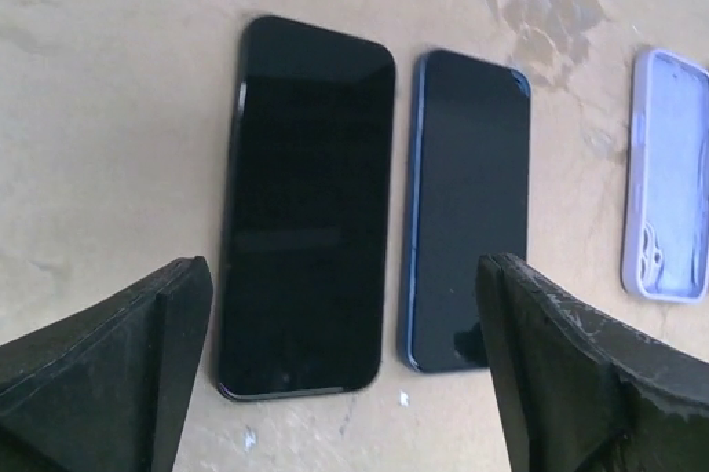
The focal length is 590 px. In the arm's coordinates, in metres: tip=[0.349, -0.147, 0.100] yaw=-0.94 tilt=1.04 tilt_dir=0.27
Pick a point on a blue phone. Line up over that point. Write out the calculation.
Blue phone: pixel (468, 208)
Spot straight below the gripper: (238, 256)
Gap right in the picture ≈ 0.109 m
Gap up in the picture ≈ 0.021 m
Picture right, in the arm's axes = (cos(yaw), sin(yaw)) = (cos(-0.94), sin(-0.94)) = (0.590, -0.808)
Picture up, in the arm's axes = (-sin(yaw), cos(yaw)) = (0.808, 0.590)
Move = gap right * picture right + gap up * picture up = 0.109 * (0.590, -0.808) + 0.021 * (0.808, 0.590) = (0.081, -0.076) m
Target = tip + move = (0.349, -0.147) + (0.081, -0.076) = (0.430, -0.223) m
Length of the move = sqrt(0.081^2 + (-0.076)^2) = 0.111 m
Lined up already (within 0.02 m)? 0.111 >= 0.02, so no
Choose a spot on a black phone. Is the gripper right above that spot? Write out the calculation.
Black phone: pixel (306, 205)
Spot straight below the gripper: (238, 256)
Gap right in the picture ≈ 0.027 m
Gap up in the picture ≈ 0.020 m
Picture right, in the arm's axes = (cos(yaw), sin(yaw)) = (cos(-0.94), sin(-0.94)) = (0.590, -0.808)
Picture up, in the arm's axes = (-sin(yaw), cos(yaw)) = (0.808, 0.590)
Move = gap right * picture right + gap up * picture up = 0.027 * (0.590, -0.808) + 0.020 * (0.808, 0.590) = (0.032, -0.010) m
Target = tip + move = (0.349, -0.147) + (0.032, -0.010) = (0.381, -0.157) m
Length of the move = sqrt(0.032^2 + (-0.010)^2) = 0.034 m
Lined up (within 0.02 m)? 0.034 >= 0.02, so no
